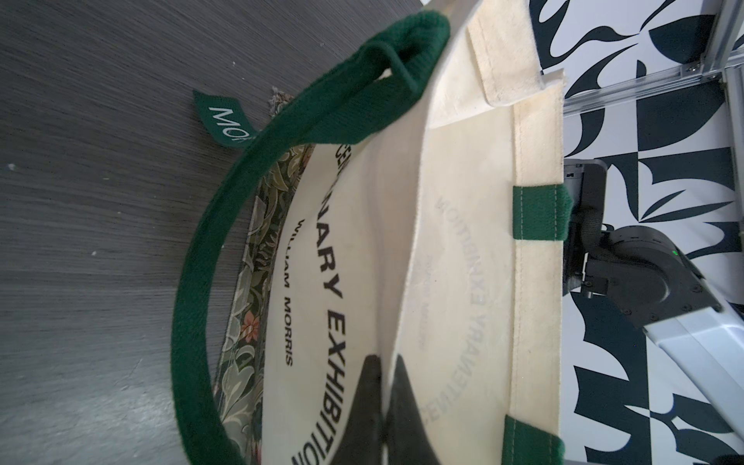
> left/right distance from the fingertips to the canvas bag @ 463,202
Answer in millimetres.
right 78 mm
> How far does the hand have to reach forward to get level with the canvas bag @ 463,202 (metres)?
~0.149 m
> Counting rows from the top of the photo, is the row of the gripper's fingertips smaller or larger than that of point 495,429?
smaller
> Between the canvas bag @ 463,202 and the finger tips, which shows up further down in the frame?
the finger tips
